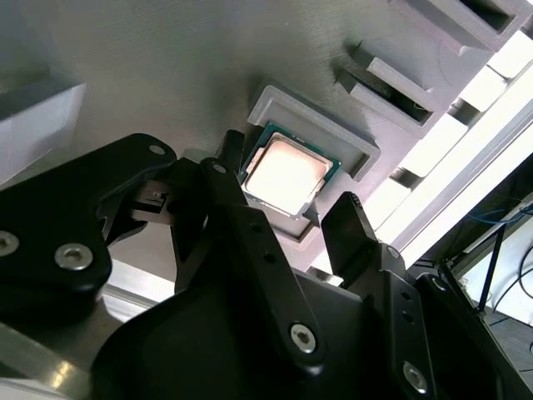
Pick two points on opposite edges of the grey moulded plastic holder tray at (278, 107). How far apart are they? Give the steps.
Physical size ~ 5.7 cm
Edge pixels: (257, 100), (373, 163)
Apparent size = sqrt((373 - 257)**2 + (163 - 100)**2) = 132 px
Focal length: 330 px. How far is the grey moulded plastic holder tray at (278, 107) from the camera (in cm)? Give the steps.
Depth = focal length * physical size / apparent size = 330 * 5.7 / 132 = 14.2 cm
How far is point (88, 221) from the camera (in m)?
0.072
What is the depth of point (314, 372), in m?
0.060
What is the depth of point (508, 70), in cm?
14.2
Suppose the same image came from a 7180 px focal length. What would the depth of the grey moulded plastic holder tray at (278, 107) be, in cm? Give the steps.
Depth = focal length * physical size / apparent size = 7180 * 5.7 / 132 = 310.0 cm
